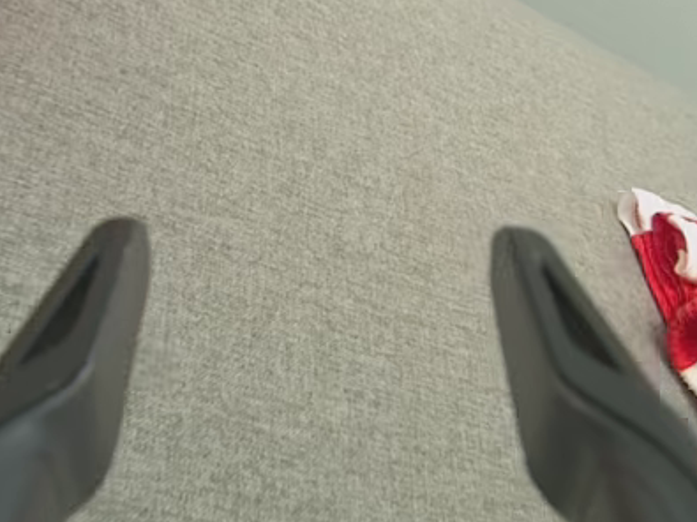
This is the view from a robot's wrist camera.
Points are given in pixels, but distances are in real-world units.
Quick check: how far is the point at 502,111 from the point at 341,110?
0.09 meters
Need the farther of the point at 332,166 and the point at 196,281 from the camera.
the point at 332,166
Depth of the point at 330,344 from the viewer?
0.22 meters
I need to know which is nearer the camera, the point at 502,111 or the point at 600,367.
the point at 600,367
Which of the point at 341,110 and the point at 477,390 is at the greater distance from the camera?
the point at 341,110
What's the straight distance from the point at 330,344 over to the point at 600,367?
0.14 meters
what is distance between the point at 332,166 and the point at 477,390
0.08 meters
